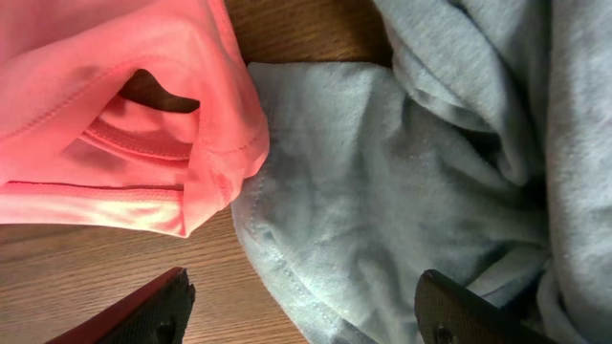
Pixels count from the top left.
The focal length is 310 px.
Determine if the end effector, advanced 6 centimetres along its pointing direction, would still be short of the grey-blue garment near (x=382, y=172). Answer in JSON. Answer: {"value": false}
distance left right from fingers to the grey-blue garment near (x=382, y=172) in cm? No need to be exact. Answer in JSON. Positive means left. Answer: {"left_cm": -3}
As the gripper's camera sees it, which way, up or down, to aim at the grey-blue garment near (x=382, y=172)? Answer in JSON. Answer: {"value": "up"}
